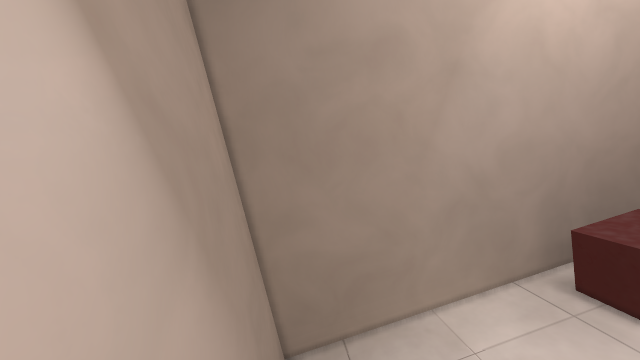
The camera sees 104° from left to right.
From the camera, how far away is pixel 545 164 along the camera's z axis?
136.6 centimetres

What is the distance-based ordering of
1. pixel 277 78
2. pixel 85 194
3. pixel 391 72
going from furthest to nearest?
pixel 391 72 → pixel 277 78 → pixel 85 194

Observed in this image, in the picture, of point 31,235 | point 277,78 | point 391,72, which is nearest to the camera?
point 31,235

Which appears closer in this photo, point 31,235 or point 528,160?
point 31,235

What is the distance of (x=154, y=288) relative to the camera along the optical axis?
0.346 metres

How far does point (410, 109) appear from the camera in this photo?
1206 mm

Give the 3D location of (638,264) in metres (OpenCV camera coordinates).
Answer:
(1.259, 0.334, 0.999)

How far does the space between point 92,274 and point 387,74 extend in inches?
47.77

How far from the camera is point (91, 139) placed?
0.296 meters

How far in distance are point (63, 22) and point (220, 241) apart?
52.6cm

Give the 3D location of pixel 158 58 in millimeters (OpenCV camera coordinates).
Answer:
(-360, -271, 564)

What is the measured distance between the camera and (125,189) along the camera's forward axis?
0.336 m

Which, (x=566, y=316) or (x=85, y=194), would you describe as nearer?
(x=85, y=194)

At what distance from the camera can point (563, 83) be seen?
1330mm

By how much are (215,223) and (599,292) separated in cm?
168.2

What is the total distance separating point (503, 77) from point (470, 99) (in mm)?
211

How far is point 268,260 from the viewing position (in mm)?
1171

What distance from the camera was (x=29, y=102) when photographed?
0.230 metres

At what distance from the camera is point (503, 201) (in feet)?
4.421

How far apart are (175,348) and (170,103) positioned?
481 millimetres

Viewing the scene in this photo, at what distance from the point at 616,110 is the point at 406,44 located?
1.293 m

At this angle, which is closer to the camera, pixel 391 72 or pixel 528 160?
pixel 391 72

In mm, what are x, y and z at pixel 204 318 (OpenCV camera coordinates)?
(-218, 261, 476)
